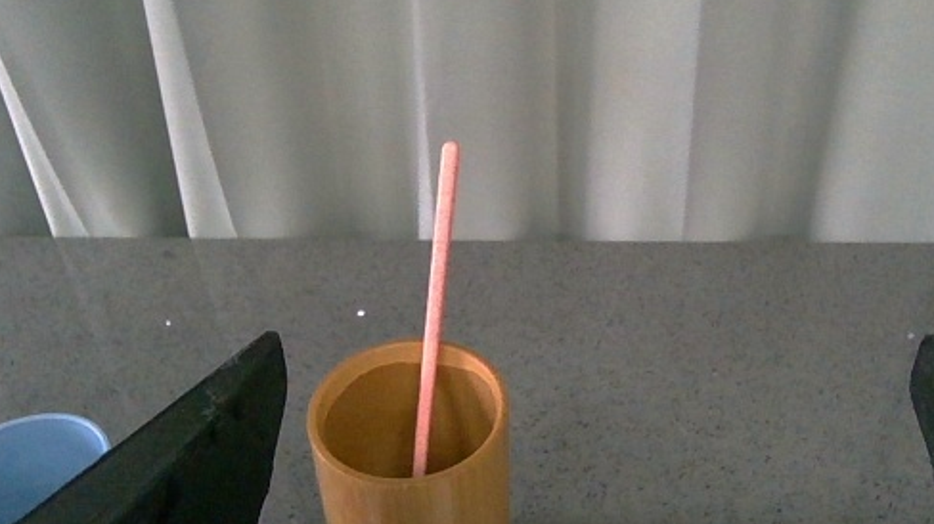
Q1. How far to go forward till I'm level with the blue cup @ 12,465? (in millimetres)
A1. 147mm.

Q2. vertical offset of the blue cup @ 12,465 from the tool axis in the gripper frame? (in millimetres)
A2. 202mm down.

Q3. Is the blue cup @ 12,465 sitting left or right of the fingertips?
A3. Left.

